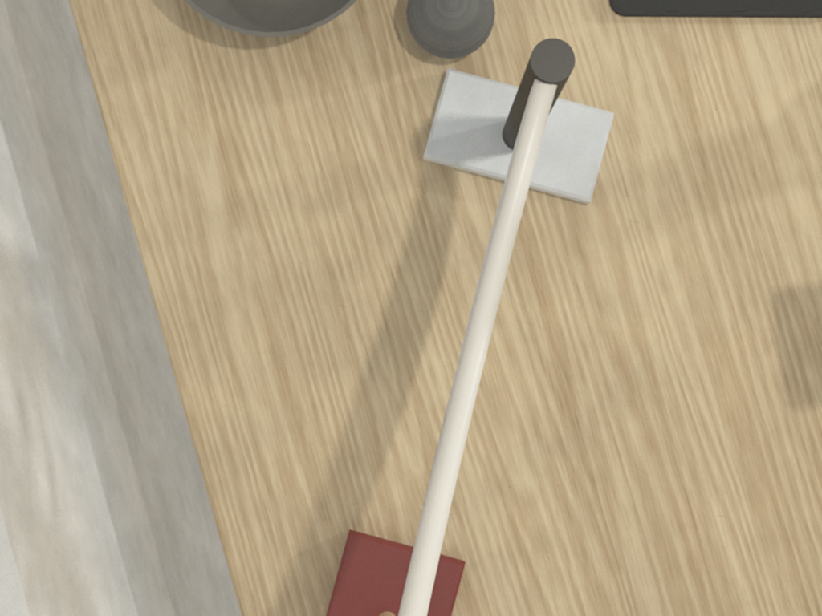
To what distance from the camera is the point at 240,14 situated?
0.909m

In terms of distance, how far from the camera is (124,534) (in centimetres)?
96.1

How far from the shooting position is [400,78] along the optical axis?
3.039 ft

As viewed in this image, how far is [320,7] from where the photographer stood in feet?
2.984

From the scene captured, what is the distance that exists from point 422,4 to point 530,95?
0.182 metres

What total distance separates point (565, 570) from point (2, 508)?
37.2 cm

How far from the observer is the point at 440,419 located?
916 millimetres

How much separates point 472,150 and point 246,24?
16.5 centimetres

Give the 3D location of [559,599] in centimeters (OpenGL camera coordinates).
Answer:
(9.6, -18.8, -91.0)

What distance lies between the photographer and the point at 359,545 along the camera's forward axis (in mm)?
897

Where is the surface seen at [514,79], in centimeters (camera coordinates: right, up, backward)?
(6.8, 15.0, -92.6)

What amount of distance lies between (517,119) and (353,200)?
0.492 ft

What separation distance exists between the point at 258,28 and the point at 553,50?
26.5 centimetres

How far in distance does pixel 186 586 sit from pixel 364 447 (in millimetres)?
283

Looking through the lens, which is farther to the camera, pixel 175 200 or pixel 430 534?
pixel 175 200

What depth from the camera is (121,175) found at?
92.3cm

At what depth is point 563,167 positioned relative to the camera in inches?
35.77

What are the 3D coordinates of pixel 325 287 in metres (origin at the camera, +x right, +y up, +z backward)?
(-0.056, 0.013, -0.920)

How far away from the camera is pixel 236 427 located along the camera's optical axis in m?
0.916

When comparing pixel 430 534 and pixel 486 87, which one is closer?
pixel 430 534
